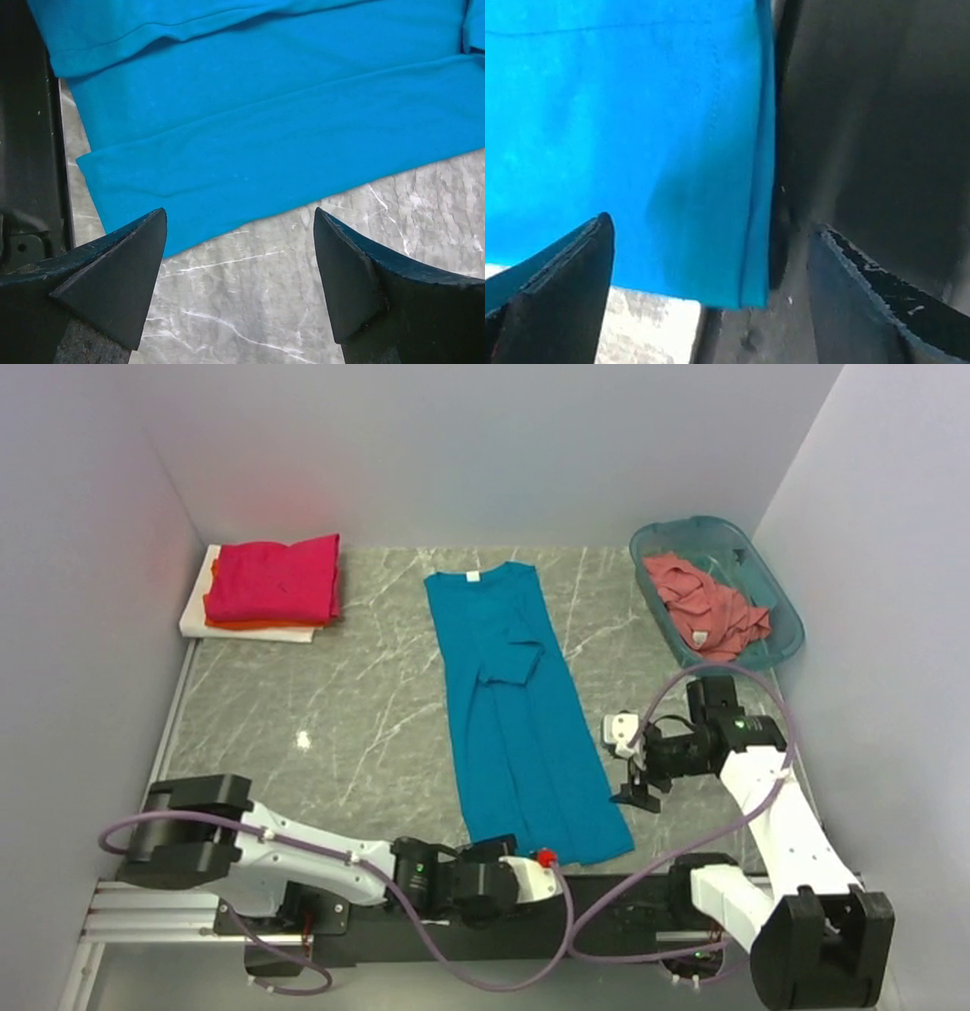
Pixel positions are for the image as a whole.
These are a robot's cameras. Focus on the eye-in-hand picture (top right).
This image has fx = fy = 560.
To line up with the teal-blue t-shirt at (533, 64), the gripper must shift left.
Measured along the approach axis, the fingertips are short of the teal-blue t-shirt at (533, 64) by 6 cm.
